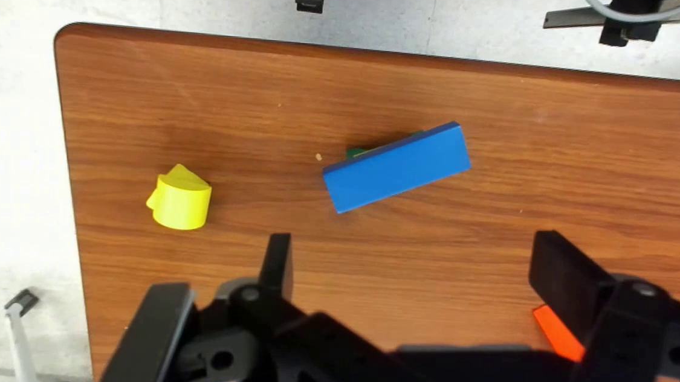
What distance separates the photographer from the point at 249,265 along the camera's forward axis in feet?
1.215

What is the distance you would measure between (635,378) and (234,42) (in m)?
0.305

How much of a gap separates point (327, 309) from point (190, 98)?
0.207 metres

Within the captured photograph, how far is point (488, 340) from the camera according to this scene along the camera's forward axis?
39.7 cm

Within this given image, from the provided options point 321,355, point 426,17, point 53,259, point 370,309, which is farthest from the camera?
point 53,259

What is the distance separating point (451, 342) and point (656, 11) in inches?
11.85

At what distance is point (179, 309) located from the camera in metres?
0.105

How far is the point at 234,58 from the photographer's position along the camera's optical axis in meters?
0.315

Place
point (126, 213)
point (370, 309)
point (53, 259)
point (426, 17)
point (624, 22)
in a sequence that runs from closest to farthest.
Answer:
point (624, 22), point (126, 213), point (370, 309), point (426, 17), point (53, 259)

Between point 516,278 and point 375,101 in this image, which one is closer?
point 375,101

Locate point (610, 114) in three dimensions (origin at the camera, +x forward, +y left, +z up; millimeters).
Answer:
(329, -200, 57)

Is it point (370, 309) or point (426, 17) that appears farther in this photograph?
point (426, 17)

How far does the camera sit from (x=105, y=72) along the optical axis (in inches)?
12.53

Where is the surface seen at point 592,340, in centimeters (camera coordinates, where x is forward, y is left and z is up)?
(9.0, -5.2, -3.1)

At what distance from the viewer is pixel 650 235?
1.189ft

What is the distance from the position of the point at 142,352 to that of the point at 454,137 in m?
0.231

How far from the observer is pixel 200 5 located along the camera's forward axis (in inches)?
40.89

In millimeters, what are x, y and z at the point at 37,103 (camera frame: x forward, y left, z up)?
(1118, 758, 220)

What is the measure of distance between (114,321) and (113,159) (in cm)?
15.1

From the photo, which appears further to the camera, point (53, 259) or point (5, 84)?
point (53, 259)

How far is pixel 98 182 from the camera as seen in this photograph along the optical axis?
346 mm

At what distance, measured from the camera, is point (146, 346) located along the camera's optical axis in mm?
93

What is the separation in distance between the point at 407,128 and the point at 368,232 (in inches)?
3.52
